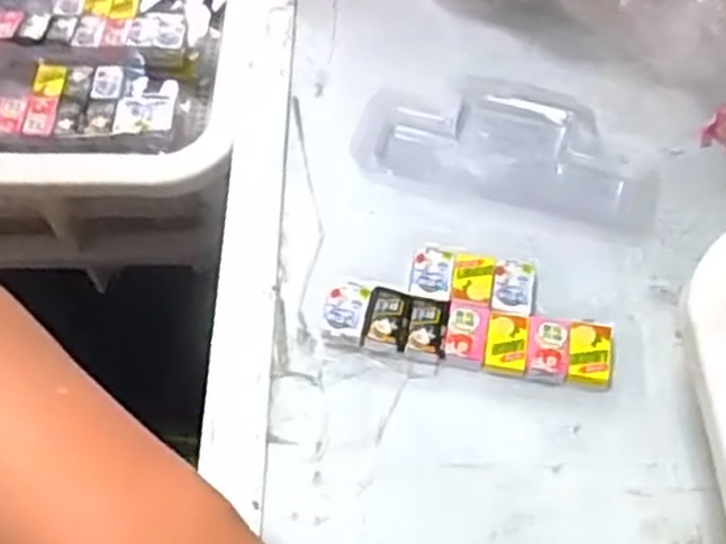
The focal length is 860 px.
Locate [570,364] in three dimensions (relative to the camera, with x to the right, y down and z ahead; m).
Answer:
(0.083, 0.037, 0.339)

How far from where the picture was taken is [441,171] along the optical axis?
39.9 centimetres

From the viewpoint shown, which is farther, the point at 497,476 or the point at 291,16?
the point at 291,16

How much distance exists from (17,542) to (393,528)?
127 mm

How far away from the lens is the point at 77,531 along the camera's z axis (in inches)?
9.39

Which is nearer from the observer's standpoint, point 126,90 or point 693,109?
point 693,109

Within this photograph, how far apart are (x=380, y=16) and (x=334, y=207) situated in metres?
0.133

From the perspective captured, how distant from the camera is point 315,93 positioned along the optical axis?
17.14 inches

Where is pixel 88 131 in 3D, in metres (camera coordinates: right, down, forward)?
(-0.155, -0.080, 0.489)

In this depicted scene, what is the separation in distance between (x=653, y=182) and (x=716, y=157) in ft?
0.125

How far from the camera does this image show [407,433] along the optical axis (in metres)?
0.333

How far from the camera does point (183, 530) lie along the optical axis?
0.800 feet

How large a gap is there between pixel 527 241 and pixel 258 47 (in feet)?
0.591

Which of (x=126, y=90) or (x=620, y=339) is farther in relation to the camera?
(x=126, y=90)

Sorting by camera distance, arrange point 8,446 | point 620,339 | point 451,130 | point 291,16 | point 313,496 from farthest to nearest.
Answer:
point 291,16 → point 451,130 → point 620,339 → point 313,496 → point 8,446

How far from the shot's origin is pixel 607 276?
0.370 m

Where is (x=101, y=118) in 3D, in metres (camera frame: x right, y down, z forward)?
(-0.148, -0.087, 0.490)

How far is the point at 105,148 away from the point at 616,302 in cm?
29.3

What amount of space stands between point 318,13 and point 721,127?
8.53 inches

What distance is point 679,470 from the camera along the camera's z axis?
1.054ft

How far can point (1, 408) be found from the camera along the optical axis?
264mm

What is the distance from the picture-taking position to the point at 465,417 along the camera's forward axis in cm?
33.7

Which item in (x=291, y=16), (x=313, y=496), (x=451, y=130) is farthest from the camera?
(x=291, y=16)
